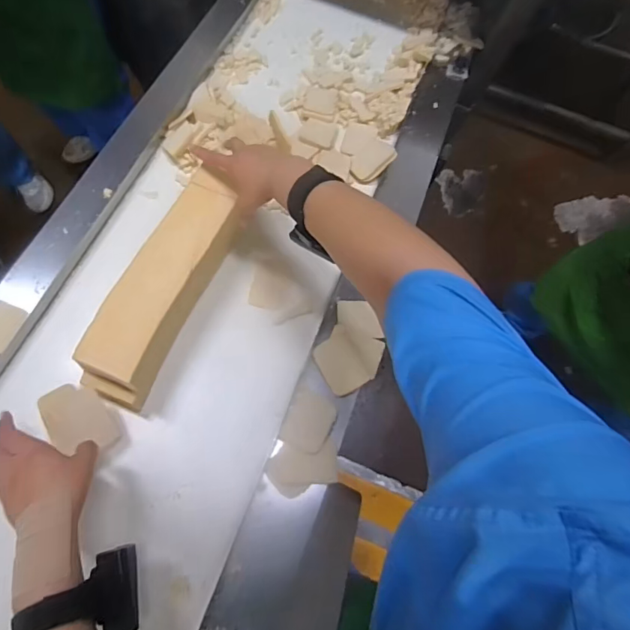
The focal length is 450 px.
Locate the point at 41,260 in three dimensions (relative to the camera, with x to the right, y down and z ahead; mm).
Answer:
(-403, -80, 619)

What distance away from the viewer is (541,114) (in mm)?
1827

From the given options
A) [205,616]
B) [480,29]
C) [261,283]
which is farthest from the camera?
[480,29]

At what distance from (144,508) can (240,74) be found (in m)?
0.741

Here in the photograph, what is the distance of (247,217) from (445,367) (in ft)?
1.281

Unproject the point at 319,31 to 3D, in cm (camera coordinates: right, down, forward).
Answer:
(0.9, -58.4, 87.5)

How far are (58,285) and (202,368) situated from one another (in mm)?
245

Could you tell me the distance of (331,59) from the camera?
85.8cm

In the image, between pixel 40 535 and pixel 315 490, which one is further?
pixel 315 490

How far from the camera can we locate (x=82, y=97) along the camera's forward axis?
113.7 centimetres

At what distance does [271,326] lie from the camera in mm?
650

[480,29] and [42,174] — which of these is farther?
[42,174]

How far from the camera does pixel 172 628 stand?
522 mm

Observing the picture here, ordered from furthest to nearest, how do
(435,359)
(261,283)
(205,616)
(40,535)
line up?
(261,283)
(205,616)
(40,535)
(435,359)

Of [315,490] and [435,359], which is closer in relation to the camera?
[435,359]

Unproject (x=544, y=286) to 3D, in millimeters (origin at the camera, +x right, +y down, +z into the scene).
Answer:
(576, -81, 1200)

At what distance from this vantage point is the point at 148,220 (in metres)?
0.689

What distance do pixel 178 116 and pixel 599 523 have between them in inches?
29.96

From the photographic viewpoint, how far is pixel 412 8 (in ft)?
3.034

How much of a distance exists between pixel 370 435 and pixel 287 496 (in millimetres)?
131

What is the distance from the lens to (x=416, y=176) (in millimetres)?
766

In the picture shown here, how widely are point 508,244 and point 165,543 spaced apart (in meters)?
1.572

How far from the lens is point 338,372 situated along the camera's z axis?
0.640 meters
